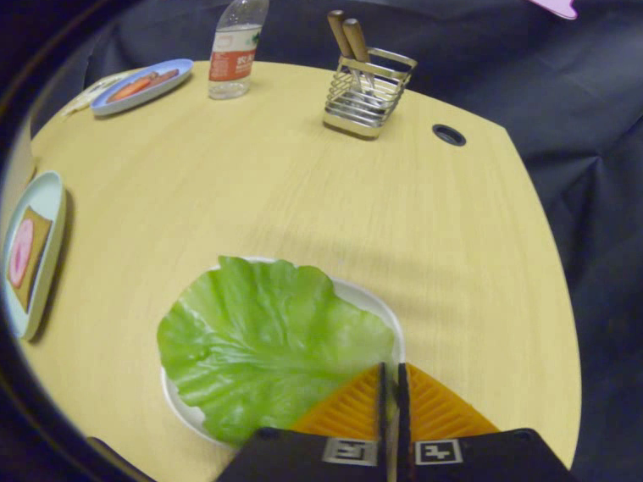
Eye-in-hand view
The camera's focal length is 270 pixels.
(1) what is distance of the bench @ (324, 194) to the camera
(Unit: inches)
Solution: about 8.8 inches
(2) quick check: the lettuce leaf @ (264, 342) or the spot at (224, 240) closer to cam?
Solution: the lettuce leaf @ (264, 342)
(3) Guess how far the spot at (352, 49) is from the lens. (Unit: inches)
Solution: about 7.8 inches
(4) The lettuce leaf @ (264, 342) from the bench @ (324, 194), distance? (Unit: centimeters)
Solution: about 14.0 centimeters
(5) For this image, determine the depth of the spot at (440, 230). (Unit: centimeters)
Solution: about 21.3 centimeters
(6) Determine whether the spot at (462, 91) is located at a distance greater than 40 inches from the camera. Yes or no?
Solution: no
